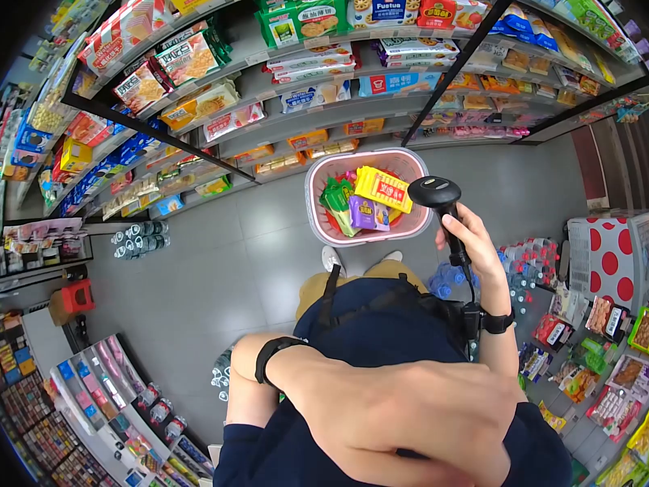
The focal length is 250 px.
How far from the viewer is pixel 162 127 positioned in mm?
628

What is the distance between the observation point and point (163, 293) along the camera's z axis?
6.342 feet

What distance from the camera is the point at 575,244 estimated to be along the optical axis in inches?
50.22

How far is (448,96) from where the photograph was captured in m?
0.84

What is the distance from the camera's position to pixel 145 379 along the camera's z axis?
1.58 m

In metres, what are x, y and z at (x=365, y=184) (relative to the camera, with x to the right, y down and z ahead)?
(0.134, -0.195, 0.806)

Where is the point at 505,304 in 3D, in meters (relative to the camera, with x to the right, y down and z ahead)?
(0.303, 0.100, 0.329)

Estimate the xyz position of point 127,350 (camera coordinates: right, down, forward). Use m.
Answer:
(-1.806, 0.916, 1.564)

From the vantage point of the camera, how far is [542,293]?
1130mm

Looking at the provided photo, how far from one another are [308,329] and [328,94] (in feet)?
2.30

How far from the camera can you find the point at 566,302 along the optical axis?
2.624 ft

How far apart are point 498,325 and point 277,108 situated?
2.905 feet

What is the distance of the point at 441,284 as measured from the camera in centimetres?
133.0

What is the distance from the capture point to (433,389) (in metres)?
0.09

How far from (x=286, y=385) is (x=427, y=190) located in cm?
34.3

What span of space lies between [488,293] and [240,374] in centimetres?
41.2
